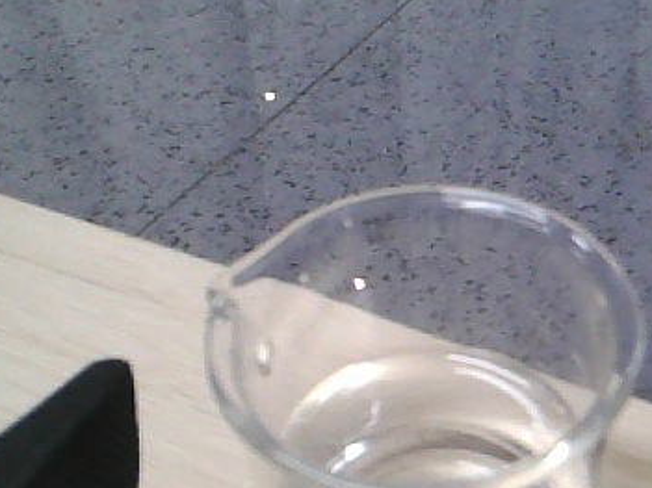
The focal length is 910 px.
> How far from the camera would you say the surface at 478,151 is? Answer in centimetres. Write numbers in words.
twenty-six centimetres
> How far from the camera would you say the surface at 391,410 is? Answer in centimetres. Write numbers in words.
fifteen centimetres
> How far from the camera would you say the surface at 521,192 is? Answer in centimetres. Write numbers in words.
twenty-five centimetres
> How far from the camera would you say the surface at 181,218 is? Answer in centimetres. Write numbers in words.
twenty-five centimetres
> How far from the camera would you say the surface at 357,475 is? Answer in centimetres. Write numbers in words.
fifteen centimetres
